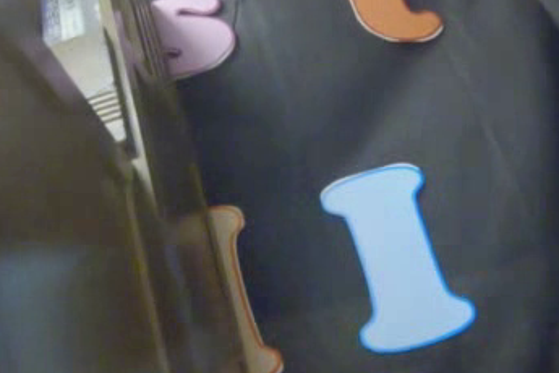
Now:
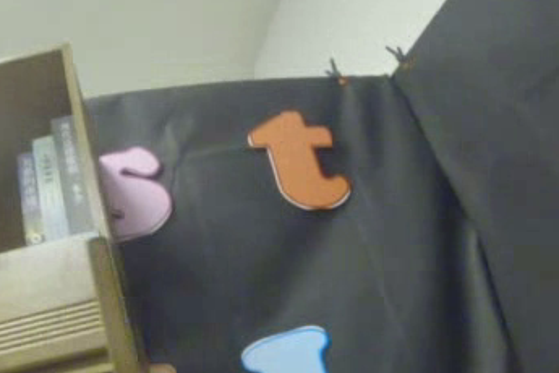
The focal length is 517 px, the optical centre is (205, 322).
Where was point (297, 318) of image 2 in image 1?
[385, 155]
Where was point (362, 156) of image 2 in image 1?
out of view
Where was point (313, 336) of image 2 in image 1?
[405, 175]
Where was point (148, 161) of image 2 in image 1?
[206, 0]
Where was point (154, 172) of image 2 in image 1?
[214, 10]
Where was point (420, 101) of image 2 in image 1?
out of view
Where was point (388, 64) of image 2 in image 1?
out of view
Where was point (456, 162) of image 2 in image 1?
out of view
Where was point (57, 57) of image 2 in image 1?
out of view
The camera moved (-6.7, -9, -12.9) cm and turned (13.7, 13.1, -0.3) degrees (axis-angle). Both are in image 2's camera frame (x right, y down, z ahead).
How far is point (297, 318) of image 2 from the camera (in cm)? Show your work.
Same point in image 1: (385, 155)
Lens distortion: too large to triangulate
Estimated depth: about 94.3 cm
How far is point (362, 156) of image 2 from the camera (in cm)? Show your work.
Same point in image 1: out of view, so can't triangulate
Estimated depth: about 109.8 cm
